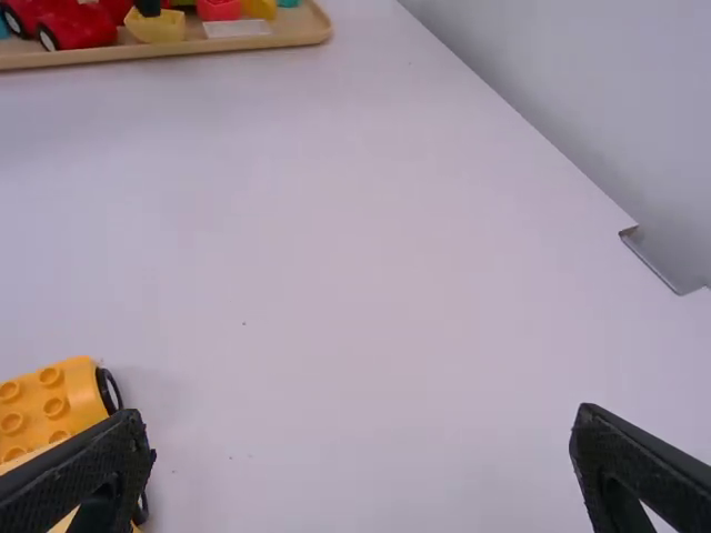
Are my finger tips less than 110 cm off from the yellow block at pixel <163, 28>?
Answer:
Yes.
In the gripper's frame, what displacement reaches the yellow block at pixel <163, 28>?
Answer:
Left: 18.4 cm, up: 10.2 cm and forward: 39.4 cm.
